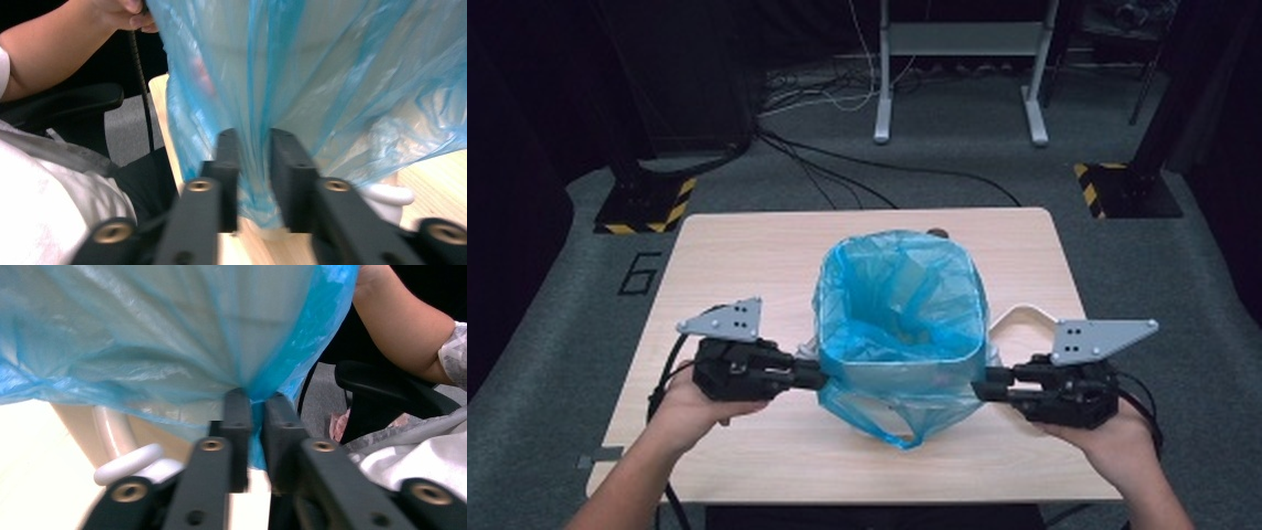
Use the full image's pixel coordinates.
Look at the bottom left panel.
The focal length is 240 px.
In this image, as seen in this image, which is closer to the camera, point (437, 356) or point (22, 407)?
point (22, 407)

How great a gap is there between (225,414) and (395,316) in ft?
1.417

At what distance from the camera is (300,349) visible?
0.105 meters

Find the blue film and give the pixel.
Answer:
(166, 336)

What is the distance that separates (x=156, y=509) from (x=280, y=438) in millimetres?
45

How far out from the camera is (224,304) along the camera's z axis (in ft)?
0.327

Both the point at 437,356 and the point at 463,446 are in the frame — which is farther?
the point at 437,356

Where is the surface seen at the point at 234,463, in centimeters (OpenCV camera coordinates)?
(0.1, 2.3, 8.3)

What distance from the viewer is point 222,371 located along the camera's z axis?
126 millimetres

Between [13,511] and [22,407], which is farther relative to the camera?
[22,407]

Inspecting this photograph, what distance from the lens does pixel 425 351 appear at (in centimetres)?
41.8

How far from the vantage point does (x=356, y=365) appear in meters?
0.479

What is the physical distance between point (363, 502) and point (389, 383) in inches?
18.90

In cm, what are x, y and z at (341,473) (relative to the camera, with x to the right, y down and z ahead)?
(2.8, 1.9, 6.1)

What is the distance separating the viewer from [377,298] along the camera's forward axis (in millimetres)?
382

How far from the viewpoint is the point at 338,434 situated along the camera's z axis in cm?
114.3

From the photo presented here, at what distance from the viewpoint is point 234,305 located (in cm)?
9.9

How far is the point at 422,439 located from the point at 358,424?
0.529 ft
